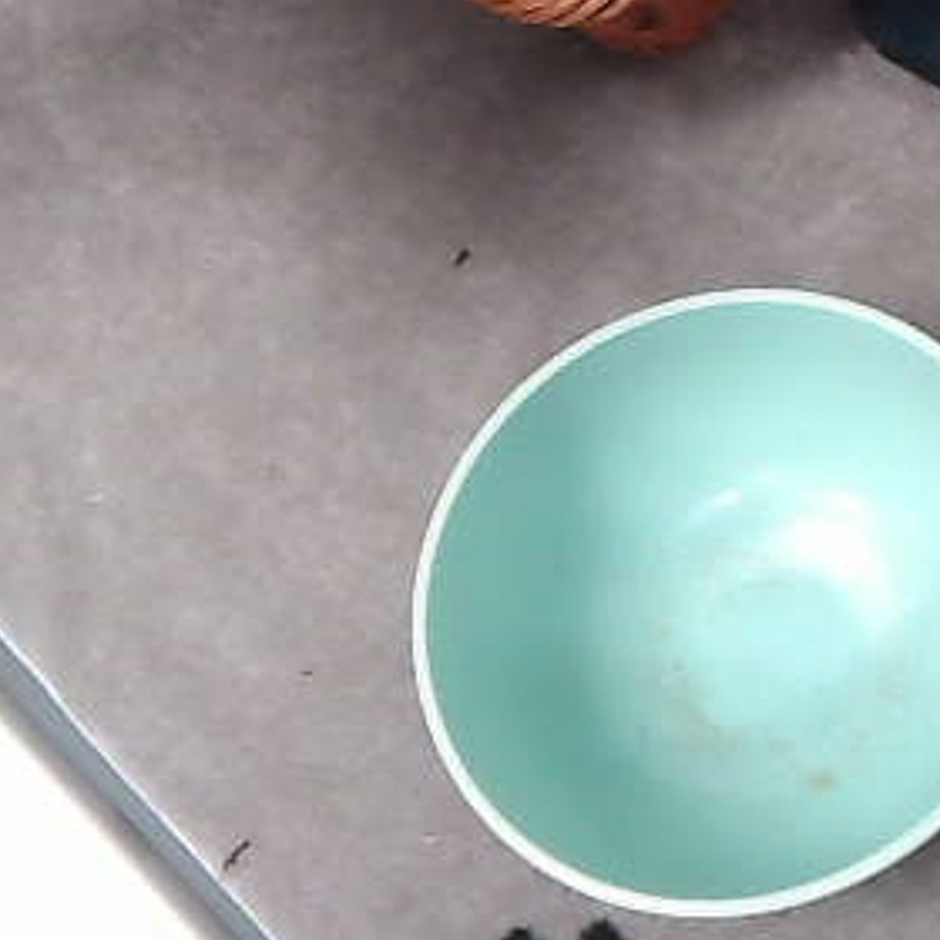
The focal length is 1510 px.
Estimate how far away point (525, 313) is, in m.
0.374
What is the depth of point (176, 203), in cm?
42.2
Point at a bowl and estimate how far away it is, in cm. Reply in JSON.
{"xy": [736, 602], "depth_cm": 33.2}
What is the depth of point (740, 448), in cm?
32.0
